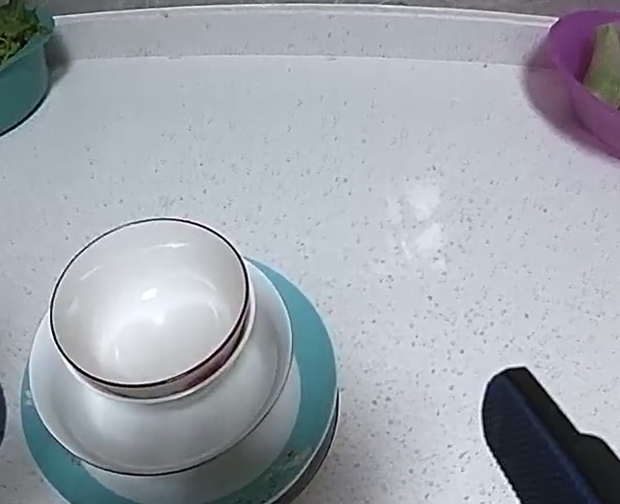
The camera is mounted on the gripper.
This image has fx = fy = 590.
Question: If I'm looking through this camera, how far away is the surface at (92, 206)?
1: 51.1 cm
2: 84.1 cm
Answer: 1

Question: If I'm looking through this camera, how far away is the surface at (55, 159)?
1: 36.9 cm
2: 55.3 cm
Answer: 2

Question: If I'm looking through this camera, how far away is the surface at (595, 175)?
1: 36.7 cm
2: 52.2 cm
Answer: 2

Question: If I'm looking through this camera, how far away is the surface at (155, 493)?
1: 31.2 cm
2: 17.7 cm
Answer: 1

